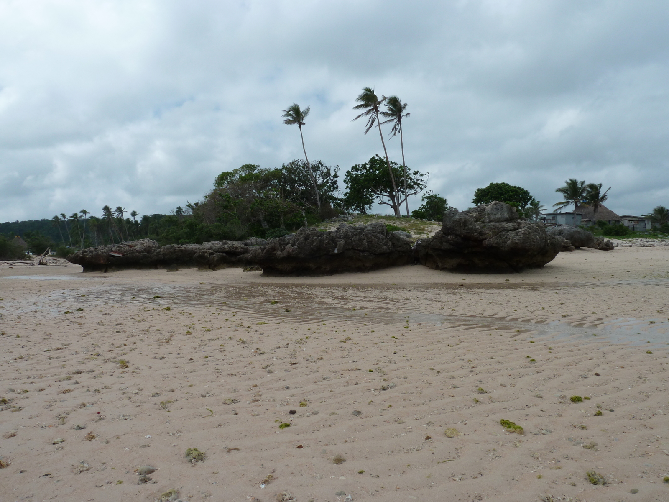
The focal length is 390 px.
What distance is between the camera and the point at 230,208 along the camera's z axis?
37.6 m

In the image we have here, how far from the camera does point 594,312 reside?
6.91 meters

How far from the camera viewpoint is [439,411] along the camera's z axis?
303 centimetres

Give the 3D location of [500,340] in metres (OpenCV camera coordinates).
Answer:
(2.17, 1.17, 5.12)

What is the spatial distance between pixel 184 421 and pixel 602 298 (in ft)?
28.8

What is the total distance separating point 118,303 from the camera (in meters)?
9.22

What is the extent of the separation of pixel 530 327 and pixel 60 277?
67.8 feet

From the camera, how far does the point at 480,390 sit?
342cm

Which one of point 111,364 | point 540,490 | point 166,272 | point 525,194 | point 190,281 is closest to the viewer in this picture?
point 540,490

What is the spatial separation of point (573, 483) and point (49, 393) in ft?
13.3

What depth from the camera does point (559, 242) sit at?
48.1 ft

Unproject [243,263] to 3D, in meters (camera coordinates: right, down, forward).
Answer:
(-4.74, 0.65, 20.55)

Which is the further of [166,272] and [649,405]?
[166,272]

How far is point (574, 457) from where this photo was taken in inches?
93.5

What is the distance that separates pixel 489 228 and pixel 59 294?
1422 cm

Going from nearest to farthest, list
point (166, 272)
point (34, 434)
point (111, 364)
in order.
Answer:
point (34, 434)
point (111, 364)
point (166, 272)

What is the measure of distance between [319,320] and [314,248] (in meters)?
9.66

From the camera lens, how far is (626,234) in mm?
36594

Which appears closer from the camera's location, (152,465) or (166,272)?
(152,465)

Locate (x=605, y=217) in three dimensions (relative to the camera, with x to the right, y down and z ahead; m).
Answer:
(36.92, -4.58, 53.41)

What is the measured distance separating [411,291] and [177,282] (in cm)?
924

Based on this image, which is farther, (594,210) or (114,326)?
(594,210)

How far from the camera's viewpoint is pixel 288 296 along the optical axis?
1086 cm
